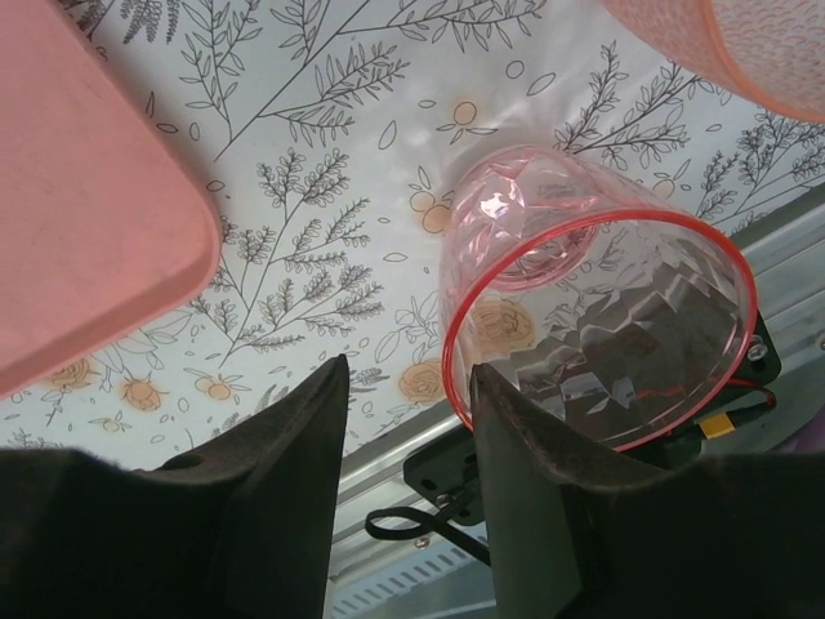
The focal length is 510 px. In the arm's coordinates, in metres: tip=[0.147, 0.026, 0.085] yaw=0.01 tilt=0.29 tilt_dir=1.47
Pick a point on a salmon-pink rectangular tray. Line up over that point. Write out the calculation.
Salmon-pink rectangular tray: pixel (110, 241)
Going straight down, the gripper lands at: (405, 249)
Error right in the picture ≈ -0.118 m
Error up in the picture ≈ 0.009 m
Picture right, in the arm's axes = (cos(yaw), sin(yaw)) = (cos(0.01), sin(0.01)) = (1.000, 0.010)
Picture up, in the arm's axes = (-sin(yaw), cos(yaw)) = (-0.010, 1.000)
Move = error right × picture right + error up × picture up = -0.118 × (1.000, 0.010) + 0.009 × (-0.010, 1.000) = (-0.118, 0.008) m
Target = tip + move = (0.147, 0.026) + (-0.118, 0.008) = (0.029, 0.034) m
Length of the move = √((-0.118)² + 0.008²) = 0.118 m
Lined up to begin with (within 0.02 m)? 0.118 ≥ 0.02, so no
